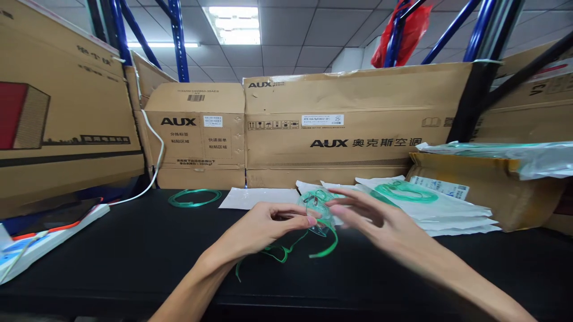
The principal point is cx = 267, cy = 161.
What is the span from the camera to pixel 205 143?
523 millimetres

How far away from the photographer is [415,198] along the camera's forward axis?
15.68 inches

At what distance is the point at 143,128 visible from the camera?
20.11 inches

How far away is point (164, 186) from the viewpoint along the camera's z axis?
0.58 meters

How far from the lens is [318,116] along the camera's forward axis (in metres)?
0.49

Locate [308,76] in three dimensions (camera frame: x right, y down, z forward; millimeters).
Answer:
(143, -396, 493)

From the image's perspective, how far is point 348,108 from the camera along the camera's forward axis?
0.48 meters

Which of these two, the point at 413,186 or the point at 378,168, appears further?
the point at 378,168

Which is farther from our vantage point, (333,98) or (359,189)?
(359,189)

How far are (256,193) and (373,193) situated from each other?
40.0 cm

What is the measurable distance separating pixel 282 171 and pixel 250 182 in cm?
13.9

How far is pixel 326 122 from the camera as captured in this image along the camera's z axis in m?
0.48

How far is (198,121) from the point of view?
0.50m

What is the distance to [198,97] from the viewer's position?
0.51 m

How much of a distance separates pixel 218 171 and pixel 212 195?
0.12 m

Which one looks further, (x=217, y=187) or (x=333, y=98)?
(x=217, y=187)

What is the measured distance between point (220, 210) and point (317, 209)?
0.29m

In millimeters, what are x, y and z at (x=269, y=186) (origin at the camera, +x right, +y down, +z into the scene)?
(4, 130, 562)

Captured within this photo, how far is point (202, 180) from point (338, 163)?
0.53 metres

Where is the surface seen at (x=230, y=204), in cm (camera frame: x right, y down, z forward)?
(-11.0, 16.6, 41.1)

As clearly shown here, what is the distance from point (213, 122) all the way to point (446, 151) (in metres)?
0.72
